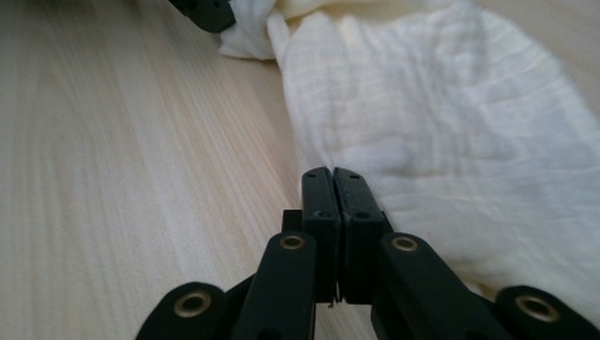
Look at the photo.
Where along the depth axis is the cloth at (x=437, y=121), counting from the camera? Tell me briefly.
That's 13.2 cm.
how far away is the spot at (x=515, y=216) from the camera in this shot
Tell me briefly.
The camera is 10.2 cm from the spot at (x=515, y=216).
Guess how far the spot at (x=479, y=34) is from the lens. Tell me briefly.
It's roughly 15.7 cm from the lens.
How far is the spot at (x=520, y=257) from where the picture was taken? Tell me briefly.
Close to 9.3 cm.
